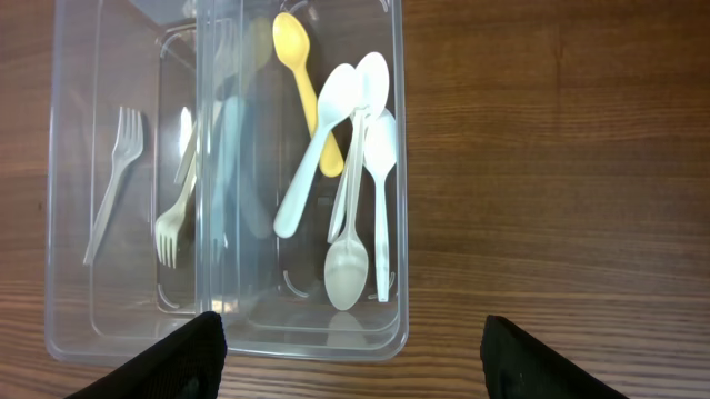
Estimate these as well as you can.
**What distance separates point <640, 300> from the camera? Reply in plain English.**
The camera sees point <640, 300> at a depth of 270 mm.

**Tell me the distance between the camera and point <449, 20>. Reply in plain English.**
Point <449, 20> lies at roughly 317 mm from the camera.

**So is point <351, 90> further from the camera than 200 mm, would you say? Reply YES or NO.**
YES

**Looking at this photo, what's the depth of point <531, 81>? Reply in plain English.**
Point <531, 81> has a depth from the camera of 299 mm.

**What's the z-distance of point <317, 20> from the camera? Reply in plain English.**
Point <317, 20> is at a depth of 342 mm.

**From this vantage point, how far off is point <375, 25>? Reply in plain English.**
Point <375, 25> lies at roughly 330 mm from the camera.

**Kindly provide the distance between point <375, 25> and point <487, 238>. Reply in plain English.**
The straight-line distance between point <375, 25> and point <487, 238> is 215 mm.

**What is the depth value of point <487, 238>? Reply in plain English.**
The image puts point <487, 238> at a depth of 296 mm.

